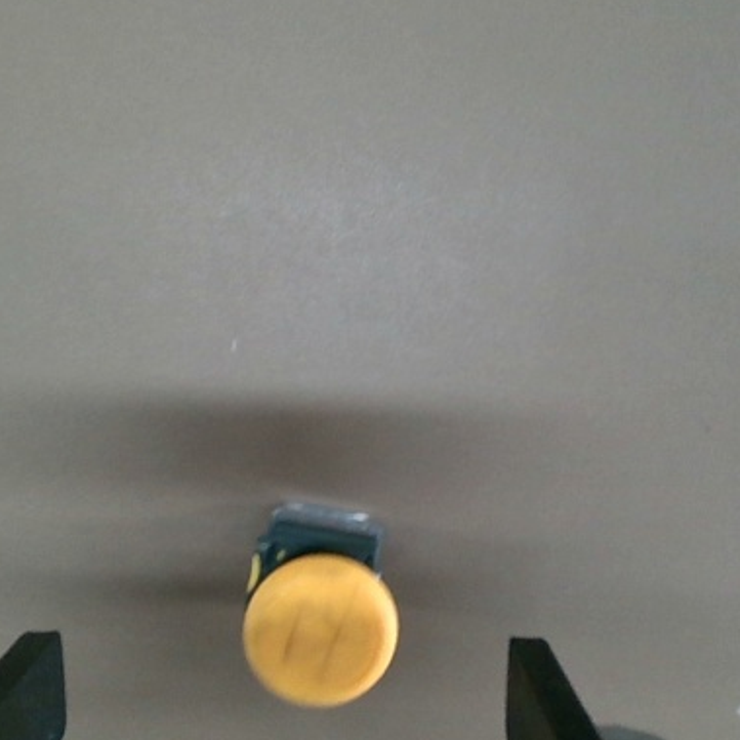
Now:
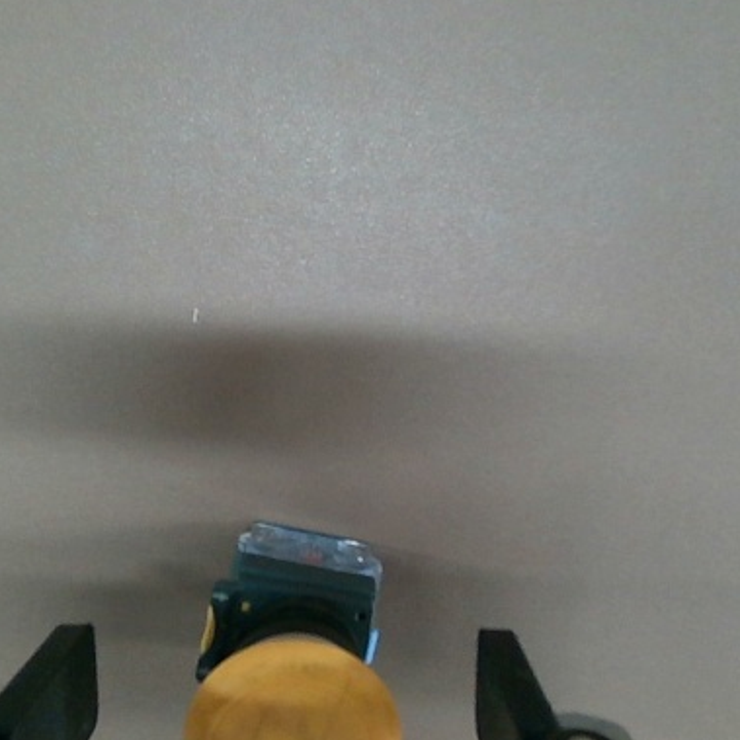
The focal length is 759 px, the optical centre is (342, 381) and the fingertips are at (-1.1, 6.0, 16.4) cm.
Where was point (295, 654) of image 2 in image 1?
[321, 564]
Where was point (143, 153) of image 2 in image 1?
[190, 226]
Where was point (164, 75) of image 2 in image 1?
[207, 167]
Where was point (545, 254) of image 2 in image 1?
[496, 291]
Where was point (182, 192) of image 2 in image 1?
[222, 254]
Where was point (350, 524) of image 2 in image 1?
[358, 501]
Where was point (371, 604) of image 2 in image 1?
[375, 551]
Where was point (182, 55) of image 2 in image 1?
[220, 154]
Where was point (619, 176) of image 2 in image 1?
[549, 230]
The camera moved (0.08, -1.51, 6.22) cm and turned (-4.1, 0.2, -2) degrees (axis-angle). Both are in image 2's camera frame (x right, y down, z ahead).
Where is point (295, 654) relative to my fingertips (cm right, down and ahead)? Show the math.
In image 1: (321, 564)
Lens distortion: small
With the camera's turn undone = (321, 564) rotated by (4.1, -0.2, 2) degrees = (313, 507)
Disparity in y = 507 - 654 = -147 px
Pixels from centre = 507 - 381 = 126 px
Depth = (focal length × move down - pixels from centre × move ahead) / disparity = (759 × (-1.51) - 126 × 6.22) / (-147) = (-1146.09 - 783.72) / (-147) = -1929.81 / (-147) = 13.1 cm
Right of the camera = (x - centre x) × depth / focal length = (295 - 342) × 13.1 / 759 = -0.8 cm
Down from the camera = (y - centre y) × depth / focal length = (654 - 381) × 13.1 / 759 = 4.7 cm
From the fingertips = (right, down, depth) - fingertips = (-0.8, 4.7, 13.1) - (-1.1, 6.0, 16.4) = (0.3, -1.3, -3.3) cm
Is that point where the fingertips would close? maybe
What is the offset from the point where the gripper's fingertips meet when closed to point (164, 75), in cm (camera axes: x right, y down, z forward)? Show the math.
In image 1: (207, 167)
Lens distortion: small
With the camera's turn undone = (207, 167) rotated by (4.1, -0.2, 2) degrees = (210, 102)
Disparity in x = 210 - 164 = 46 px
Pixels from centre = 210 - 342 = -132 px
Depth = (focal length × move right - pixels from centre × move ahead) / disparity = (759 × 0.08 - (-132) × 6.22) / 46 = (60.72 - (-821.04)) / 46 = 881.76 / 46 = 19.2 cm
Right of the camera = (x - centre x) × depth / focal length = (164 - 342) × 19.2 / 759 = -4.5 cm
Down from the camera = (y - centre y) × depth / focal length = (75 - 381) × 19.2 / 759 = -7.7 cm
From the fingertips = (right, down, depth) - fingertips = (-4.5, -7.7, 19.2) - (-1.1, 6.0, 16.4) = (-3.4, -13.7, 2.8) cm
Is that point where the fingertips would close? no
